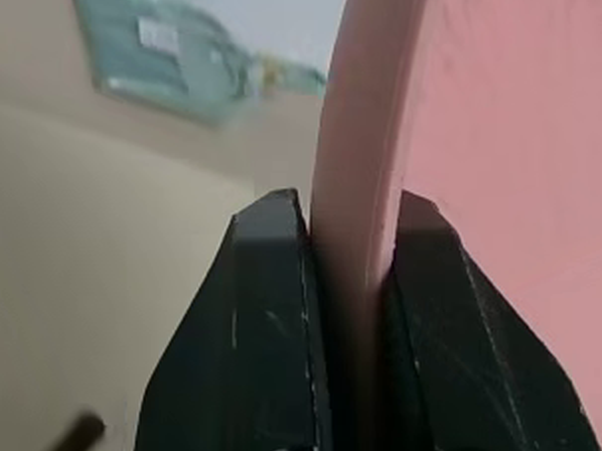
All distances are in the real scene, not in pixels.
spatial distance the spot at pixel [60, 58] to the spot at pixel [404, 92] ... 47 centimeters.
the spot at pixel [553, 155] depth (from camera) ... 17 centimeters.
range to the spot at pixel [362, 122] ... 8 centimeters.
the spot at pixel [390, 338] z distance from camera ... 7 centimeters.
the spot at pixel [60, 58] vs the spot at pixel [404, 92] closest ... The spot at pixel [404, 92].
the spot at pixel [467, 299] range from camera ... 7 centimeters.
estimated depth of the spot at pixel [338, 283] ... 8 centimeters.
